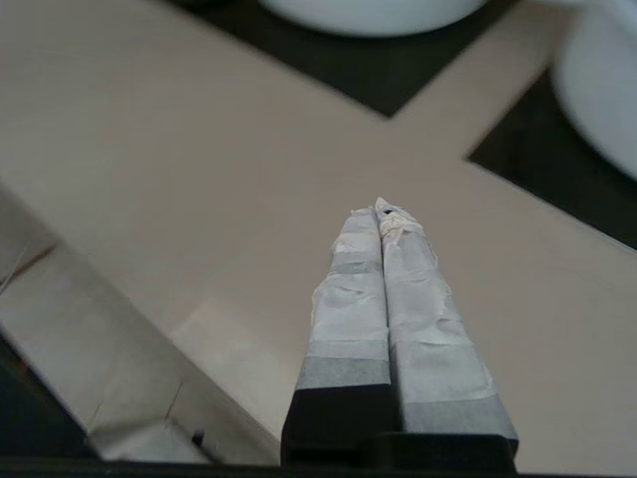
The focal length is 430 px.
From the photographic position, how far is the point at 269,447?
0.265 meters

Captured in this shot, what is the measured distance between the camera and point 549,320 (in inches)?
11.39

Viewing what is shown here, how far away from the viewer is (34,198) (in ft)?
1.232

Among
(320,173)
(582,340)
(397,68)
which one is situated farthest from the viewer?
(397,68)

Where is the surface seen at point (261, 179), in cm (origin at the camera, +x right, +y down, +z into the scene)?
(-5.0, -5.2, 38.3)

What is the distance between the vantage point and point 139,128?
1.369 feet

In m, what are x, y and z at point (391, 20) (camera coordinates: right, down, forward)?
(0.079, -0.233, 0.451)

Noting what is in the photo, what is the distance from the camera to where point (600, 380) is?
0.867ft

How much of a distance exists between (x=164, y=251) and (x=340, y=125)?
0.647 feet

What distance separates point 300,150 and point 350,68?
123 millimetres

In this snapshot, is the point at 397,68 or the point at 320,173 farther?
the point at 397,68

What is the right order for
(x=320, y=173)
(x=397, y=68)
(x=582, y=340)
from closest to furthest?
1. (x=582, y=340)
2. (x=320, y=173)
3. (x=397, y=68)

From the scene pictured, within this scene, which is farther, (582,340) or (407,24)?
(407,24)

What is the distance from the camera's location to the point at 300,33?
1.610 ft

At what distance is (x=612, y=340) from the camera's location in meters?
0.277

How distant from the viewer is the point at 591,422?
251mm

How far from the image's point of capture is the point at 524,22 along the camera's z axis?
1.590 ft

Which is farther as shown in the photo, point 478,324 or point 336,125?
point 336,125

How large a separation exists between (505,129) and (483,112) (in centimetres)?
3.0

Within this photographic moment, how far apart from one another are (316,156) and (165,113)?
160 millimetres

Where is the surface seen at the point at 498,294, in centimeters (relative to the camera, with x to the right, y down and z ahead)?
(13.2, 4.0, 30.3)

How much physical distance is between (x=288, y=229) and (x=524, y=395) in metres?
0.209

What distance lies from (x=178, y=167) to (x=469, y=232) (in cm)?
25.9
